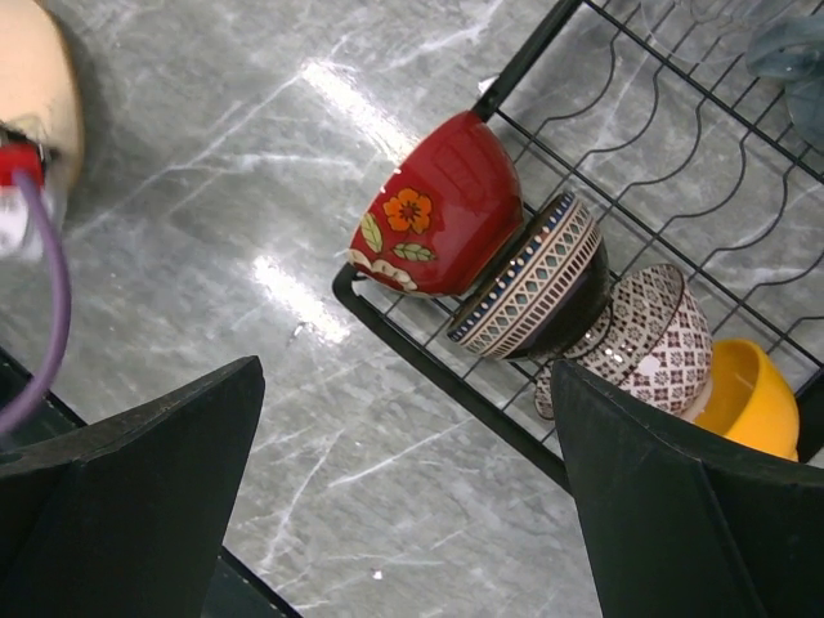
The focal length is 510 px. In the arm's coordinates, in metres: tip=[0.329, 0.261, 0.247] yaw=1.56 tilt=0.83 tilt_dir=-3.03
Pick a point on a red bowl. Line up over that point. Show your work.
Red bowl: at (444, 213)
Spot straight below the gripper: (448, 324)
Error right in the image: about 0.000 m
Error up in the image: about 0.059 m
Image right, in the arm's axes = (cos(yaw), sin(yaw)) = (cos(1.56), sin(1.56)) = (0.011, 1.000)
Image up, in the arm's axes = (-sin(yaw), cos(yaw)) = (-1.000, 0.011)
Move = error right * image right + error up * image up = 0.000 * (0.011, 1.000) + 0.059 * (-1.000, 0.011) = (-0.059, 0.001) m
New position = tip + move = (0.329, 0.261) + (-0.059, 0.001) = (0.270, 0.262) m
Distance to move = sqrt((-0.059)^2 + 0.001^2) = 0.059 m
Lined up to begin with (within 0.02 m)? 0.059 >= 0.02, so no
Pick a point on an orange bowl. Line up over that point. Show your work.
Orange bowl: at (751, 408)
Spot straight below the gripper: (448, 324)
Error right in the image: about 0.154 m
Error up in the image: about -0.039 m
Image right, in the arm's axes = (cos(yaw), sin(yaw)) = (cos(1.56), sin(1.56)) = (0.011, 1.000)
Image up, in the arm's axes = (-sin(yaw), cos(yaw)) = (-1.000, 0.011)
Move = error right * image right + error up * image up = 0.154 * (0.011, 1.000) + (-0.039) * (-1.000, 0.011) = (0.041, 0.154) m
New position = tip + move = (0.329, 0.261) + (0.041, 0.154) = (0.370, 0.415) m
Distance to move = sqrt(0.041^2 + 0.154^2) = 0.159 m
Lined up to begin with (within 0.02 m)? 0.159 >= 0.02, so no
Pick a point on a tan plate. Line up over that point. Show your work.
Tan plate: at (41, 99)
Spot straight below the gripper: (448, 324)
Error right in the image: about -0.322 m
Error up in the image: about 0.166 m
Image right, in the arm's axes = (cos(yaw), sin(yaw)) = (cos(1.56), sin(1.56)) = (0.011, 1.000)
Image up, in the arm's axes = (-sin(yaw), cos(yaw)) = (-1.000, 0.011)
Move = error right * image right + error up * image up = -0.322 * (0.011, 1.000) + 0.166 * (-1.000, 0.011) = (-0.170, -0.320) m
New position = tip + move = (0.329, 0.261) + (-0.170, -0.320) = (0.159, -0.059) m
Distance to move = sqrt((-0.170)^2 + (-0.320)^2) = 0.362 m
Lined up to begin with (within 0.02 m)? 0.362 >= 0.02, so no
